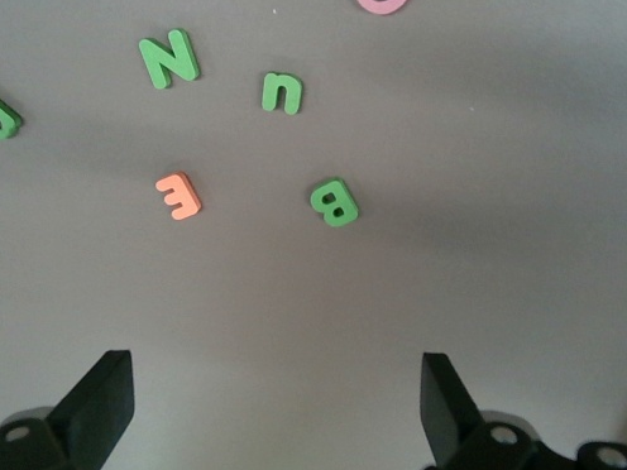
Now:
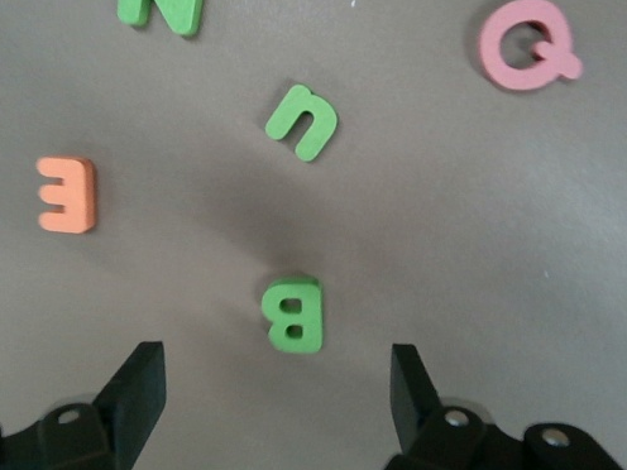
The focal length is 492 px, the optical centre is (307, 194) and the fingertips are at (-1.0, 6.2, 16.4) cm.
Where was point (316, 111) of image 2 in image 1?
[285, 83]
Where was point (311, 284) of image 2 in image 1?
[334, 181]
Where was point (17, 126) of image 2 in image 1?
[135, 171]
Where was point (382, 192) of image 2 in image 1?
[347, 109]
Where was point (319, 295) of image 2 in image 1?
[341, 185]
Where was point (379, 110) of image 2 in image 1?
[321, 63]
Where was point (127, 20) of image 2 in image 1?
[161, 87]
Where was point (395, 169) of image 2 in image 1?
[347, 92]
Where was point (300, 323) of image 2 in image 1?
[338, 206]
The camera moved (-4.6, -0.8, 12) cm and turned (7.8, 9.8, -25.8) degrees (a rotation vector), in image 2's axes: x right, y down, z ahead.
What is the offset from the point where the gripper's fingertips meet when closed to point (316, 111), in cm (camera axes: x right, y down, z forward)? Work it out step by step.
In image 1: (285, 83)
Lens distortion: small
Corrected for the turn = (285, 83) rotated by (-7.8, -9.8, 25.8) degrees = (239, 131)
Parallax in x = 239 − 316 = -77 px
Pixels from centre = 239 − 307 = -68 px
Depth = (focal length × move right − pixels from centre × move ahead) / parallax = (492 × (-4.6) − (-68) × 12) / (-77) = (-2263.2 − (-816)) / (-77) = -1447.2 / (-77) = 18.8 cm
Right of the camera = (x − centre x) × depth / focal length = (316 − 307) × 18.8 / 492 = 0.3 cm
Down from the camera = (y − centre y) × depth / focal length = (111 − 194) × 18.8 / 492 = -3.2 cm
Offset = (right, down, depth) − fingertips = (0.3, -3.2, 18.8) − (-1.0, 6.2, 16.4) = (1.3, -9.4, 2.4) cm
Would the fingertips close on that exact spot? no
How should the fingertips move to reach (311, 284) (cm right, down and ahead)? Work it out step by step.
In image 1: (334, 181)
Lens distortion: small
Corrected for the turn = (334, 181) rotated by (-7.8, -9.8, 25.8) degrees = (240, 241)
Parallax in x = 240 − 311 = -71 px
Pixels from centre = 240 − 307 = -67 px
Depth = (focal length × move right − pixels from centre × move ahead) / parallax = (492 × (-4.6) − (-67) × 12) / (-71) = (-2263.2 − (-804)) / (-71) = -1459.2 / (-71) = 20.6 cm
Right of the camera = (x − centre x) × depth / focal length = (311 − 307) × 20.6 / 492 = 0.2 cm
Down from the camera = (y − centre y) × depth / focal length = (284 − 194) × 20.6 / 492 = 3.8 cm
Offset = (right, down, depth) − fingertips = (0.2, 3.8, 20.6) − (-1.0, 6.2, 16.4) = (1.2, -2.4, 4.2) cm
Would the fingertips close on that exact spot? no
